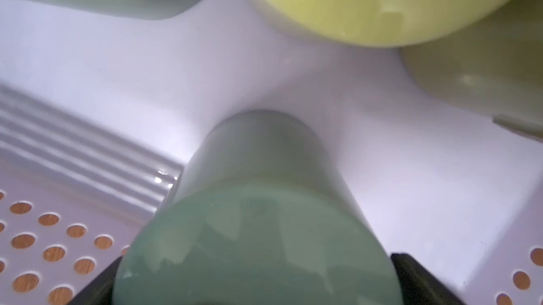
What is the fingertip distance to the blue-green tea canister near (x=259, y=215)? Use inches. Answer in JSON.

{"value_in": 1.6}

